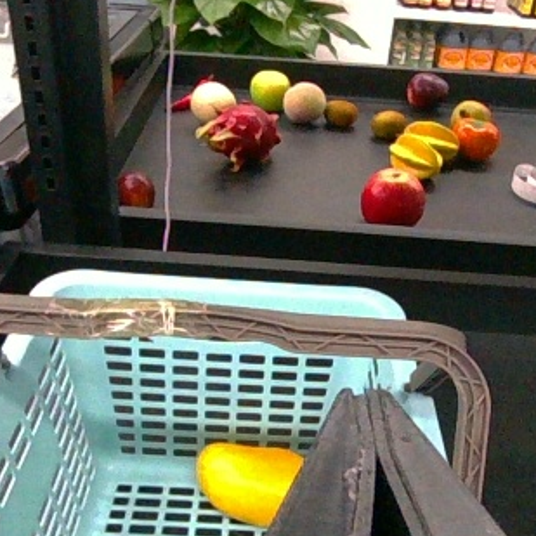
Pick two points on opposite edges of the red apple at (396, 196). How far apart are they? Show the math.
Physical size ≈ 9.5 cm
Opposite edges: (361, 196), (425, 196)
Apparent size = 425 - 361 = 64 px
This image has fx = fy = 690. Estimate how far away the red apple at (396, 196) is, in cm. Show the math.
Depth = focal length · physical size / apparent size = 690 · 9.5 / 64 = 102.4 cm
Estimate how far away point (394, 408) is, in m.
0.09
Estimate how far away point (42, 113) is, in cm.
73.9
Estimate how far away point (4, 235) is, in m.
0.83
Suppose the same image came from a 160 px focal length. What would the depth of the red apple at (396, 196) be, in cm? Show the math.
Depth = focal length · physical size / apparent size = 160 · 9.5 / 64 = 23.8 cm
